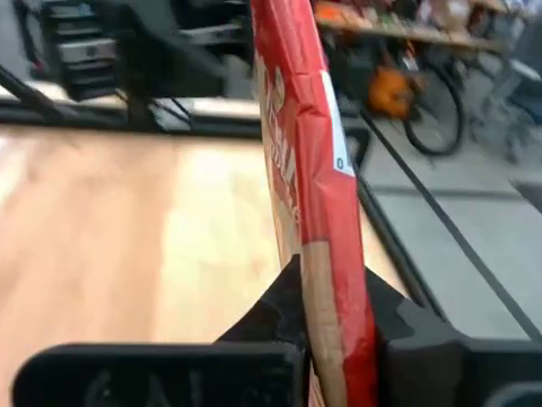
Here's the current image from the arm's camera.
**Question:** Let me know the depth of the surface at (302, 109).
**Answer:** 7.8 centimetres.

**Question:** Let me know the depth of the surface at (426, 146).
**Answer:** 281.8 centimetres.

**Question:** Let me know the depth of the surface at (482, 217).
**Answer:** 215.1 centimetres.

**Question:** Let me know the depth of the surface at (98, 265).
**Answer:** 41.7 centimetres.

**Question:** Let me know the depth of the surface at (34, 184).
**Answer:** 51.0 centimetres.

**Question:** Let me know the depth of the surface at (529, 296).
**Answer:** 166.3 centimetres.

